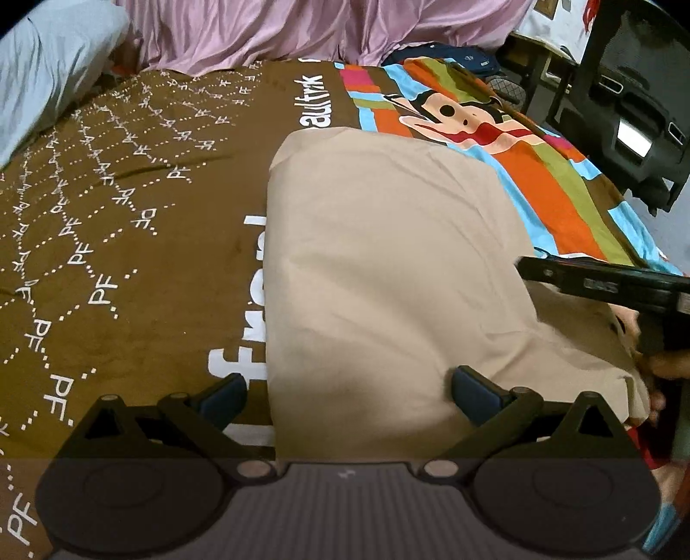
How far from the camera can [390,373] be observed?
0.428ft

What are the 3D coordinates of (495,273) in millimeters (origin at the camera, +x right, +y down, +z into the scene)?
(89, -15, 180)

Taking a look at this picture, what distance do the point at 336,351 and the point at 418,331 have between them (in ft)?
0.132

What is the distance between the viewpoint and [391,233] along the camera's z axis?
16.7 centimetres

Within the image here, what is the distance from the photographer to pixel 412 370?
13.4 centimetres

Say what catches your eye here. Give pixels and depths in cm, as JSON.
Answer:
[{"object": "bed cover", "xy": [107, 242], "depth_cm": 24.6}, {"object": "dark bar", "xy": [603, 285], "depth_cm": 16.7}, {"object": "beige garment", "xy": [387, 266], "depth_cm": 15.4}]

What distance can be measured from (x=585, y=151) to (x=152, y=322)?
42.06 inches

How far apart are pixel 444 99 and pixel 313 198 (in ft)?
2.196

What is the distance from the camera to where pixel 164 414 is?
0.251ft

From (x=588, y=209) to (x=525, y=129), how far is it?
0.794ft

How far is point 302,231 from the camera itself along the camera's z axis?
6.33 inches

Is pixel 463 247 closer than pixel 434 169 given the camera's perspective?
Yes

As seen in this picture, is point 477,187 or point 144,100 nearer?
point 477,187

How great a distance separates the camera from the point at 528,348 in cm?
16.4

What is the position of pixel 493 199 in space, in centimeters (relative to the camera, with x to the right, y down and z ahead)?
(12.4, -8.5, 24.4)

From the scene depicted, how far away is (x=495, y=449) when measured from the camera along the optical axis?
2.46 inches

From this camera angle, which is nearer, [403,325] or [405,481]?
[405,481]

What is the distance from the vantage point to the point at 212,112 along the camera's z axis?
47.0 cm
